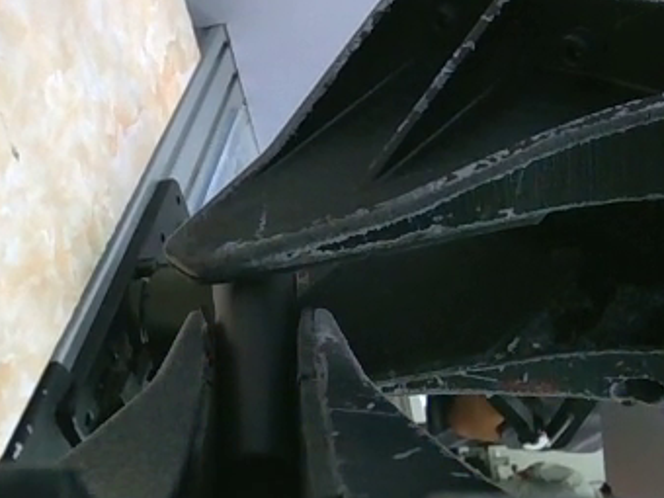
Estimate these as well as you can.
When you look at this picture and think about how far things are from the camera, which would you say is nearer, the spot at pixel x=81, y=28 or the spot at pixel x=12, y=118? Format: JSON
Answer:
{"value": "spot at pixel x=12, y=118"}
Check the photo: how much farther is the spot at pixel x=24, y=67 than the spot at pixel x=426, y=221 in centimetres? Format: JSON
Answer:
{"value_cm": 23.4}
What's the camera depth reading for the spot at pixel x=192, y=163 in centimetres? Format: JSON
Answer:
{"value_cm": 58.8}
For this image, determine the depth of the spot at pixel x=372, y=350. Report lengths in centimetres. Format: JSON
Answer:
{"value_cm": 16.1}
